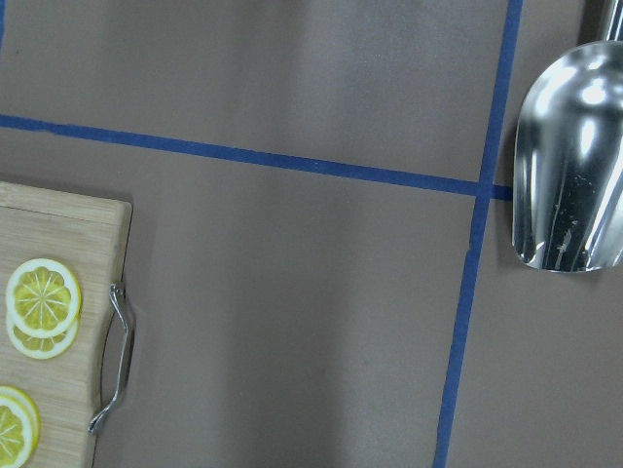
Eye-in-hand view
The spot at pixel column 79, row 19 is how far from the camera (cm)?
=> 36 cm
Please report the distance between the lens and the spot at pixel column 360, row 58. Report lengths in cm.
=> 34 cm
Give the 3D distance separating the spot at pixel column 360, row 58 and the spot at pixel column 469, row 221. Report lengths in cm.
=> 15 cm
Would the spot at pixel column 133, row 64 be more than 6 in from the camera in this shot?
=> Yes
